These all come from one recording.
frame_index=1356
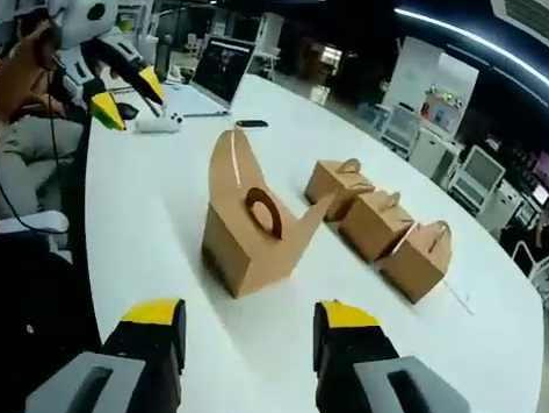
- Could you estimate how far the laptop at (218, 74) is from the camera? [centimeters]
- 79.7 cm.
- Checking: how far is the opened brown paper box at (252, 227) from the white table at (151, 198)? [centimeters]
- 21.0 cm.
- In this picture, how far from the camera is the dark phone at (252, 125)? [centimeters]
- 73.9 cm.
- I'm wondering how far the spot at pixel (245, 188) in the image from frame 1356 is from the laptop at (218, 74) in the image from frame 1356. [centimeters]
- 69.1 cm.
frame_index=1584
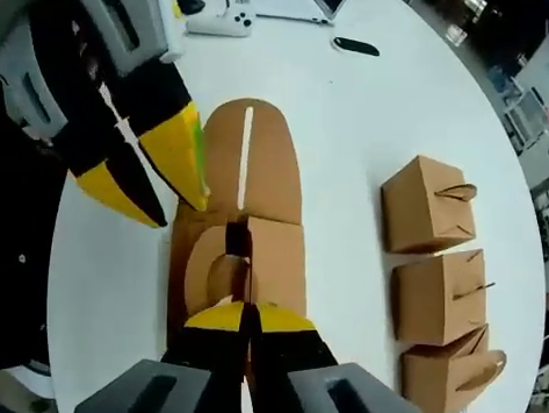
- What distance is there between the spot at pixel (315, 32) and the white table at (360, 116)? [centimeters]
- 26.4 cm.
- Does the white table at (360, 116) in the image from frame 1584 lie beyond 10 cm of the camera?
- Yes.
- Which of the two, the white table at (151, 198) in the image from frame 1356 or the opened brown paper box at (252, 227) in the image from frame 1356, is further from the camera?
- The white table.
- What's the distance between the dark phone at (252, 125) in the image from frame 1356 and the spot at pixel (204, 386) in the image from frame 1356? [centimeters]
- 70.3 cm.
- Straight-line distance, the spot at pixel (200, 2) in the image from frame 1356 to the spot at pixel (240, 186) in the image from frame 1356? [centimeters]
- 630.5 cm.
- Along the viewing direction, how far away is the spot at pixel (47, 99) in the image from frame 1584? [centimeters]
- 6.1 cm.
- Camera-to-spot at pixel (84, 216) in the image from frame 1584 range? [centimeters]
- 22.0 cm.
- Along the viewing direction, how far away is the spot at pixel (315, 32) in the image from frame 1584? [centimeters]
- 44.7 cm.
